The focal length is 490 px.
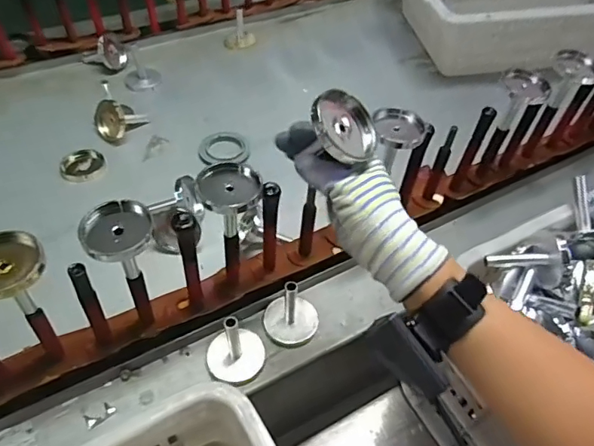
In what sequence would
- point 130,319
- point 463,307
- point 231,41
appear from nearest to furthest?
point 463,307
point 130,319
point 231,41

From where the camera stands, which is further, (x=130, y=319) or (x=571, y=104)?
(x=571, y=104)

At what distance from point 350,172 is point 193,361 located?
29.1 centimetres

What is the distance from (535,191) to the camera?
2.538 feet

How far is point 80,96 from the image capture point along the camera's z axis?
0.86 meters

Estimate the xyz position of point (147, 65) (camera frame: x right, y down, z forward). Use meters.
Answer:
(-0.280, -0.295, 0.915)

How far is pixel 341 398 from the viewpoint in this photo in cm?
71.7

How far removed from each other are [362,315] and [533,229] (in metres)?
0.22

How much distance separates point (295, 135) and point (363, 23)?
74.3 cm

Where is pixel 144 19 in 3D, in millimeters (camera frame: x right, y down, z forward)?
(-299, -397, 957)

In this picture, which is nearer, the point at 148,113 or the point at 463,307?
the point at 463,307

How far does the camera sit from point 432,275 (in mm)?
378

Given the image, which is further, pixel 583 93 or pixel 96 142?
pixel 96 142

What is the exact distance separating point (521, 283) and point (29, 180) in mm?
685

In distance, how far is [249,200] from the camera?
0.47 m

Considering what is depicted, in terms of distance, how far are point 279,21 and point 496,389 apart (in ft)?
3.04

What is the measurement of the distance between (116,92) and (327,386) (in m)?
0.62

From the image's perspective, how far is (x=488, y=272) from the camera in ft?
1.72

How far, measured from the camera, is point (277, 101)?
902 millimetres

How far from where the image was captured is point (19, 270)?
406 mm

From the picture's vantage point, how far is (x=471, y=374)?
1.232ft

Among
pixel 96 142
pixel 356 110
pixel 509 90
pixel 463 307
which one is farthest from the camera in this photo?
pixel 96 142

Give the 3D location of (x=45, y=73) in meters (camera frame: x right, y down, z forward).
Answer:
(-0.465, -0.277, 0.904)
